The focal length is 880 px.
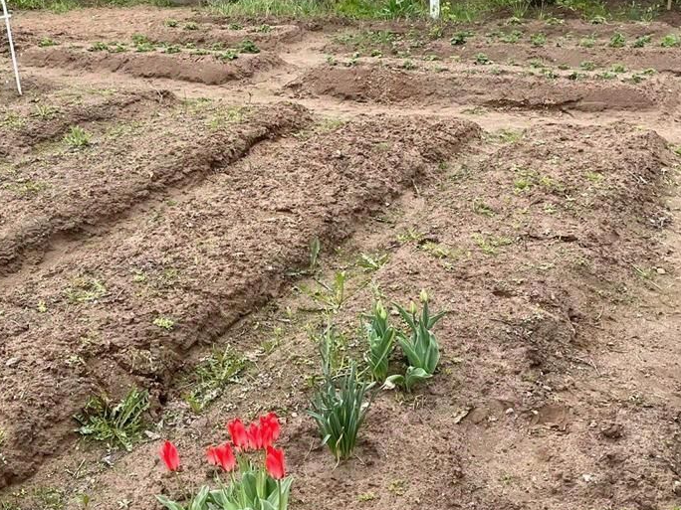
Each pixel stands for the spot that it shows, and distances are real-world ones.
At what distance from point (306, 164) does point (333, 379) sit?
278 centimetres

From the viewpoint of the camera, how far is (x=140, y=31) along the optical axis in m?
11.0

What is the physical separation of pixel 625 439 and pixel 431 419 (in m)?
0.63

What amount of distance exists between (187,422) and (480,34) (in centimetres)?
767

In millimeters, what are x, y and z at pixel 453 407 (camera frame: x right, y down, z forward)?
(399, 544, 3204)

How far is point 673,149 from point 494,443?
4.00 m

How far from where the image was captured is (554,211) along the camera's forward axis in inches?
194

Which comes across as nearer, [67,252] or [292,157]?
[67,252]

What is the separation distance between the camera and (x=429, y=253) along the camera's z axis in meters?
4.50

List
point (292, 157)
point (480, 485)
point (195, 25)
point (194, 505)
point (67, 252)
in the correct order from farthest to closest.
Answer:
point (195, 25)
point (292, 157)
point (67, 252)
point (480, 485)
point (194, 505)

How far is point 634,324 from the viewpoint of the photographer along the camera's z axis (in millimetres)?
4003

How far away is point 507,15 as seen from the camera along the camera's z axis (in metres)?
10.9

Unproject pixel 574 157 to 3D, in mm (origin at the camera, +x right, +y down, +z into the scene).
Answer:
(1507, -635, 5826)

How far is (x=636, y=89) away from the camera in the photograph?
7.48m

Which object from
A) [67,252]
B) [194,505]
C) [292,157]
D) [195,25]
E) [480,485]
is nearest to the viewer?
[194,505]

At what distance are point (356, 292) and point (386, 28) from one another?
7.07m

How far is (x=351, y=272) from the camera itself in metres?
4.56

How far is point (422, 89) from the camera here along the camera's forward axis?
316 inches

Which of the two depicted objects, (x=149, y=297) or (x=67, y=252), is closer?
(x=149, y=297)

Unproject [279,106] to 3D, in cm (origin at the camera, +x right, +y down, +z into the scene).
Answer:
(-51, -122, 717)

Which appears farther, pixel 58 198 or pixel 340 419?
pixel 58 198

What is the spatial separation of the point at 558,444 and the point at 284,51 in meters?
7.53

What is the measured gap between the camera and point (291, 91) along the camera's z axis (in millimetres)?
8283
